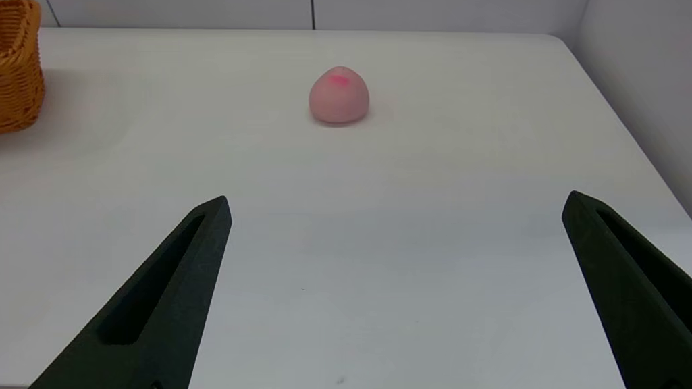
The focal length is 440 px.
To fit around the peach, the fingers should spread 6.5 cm.
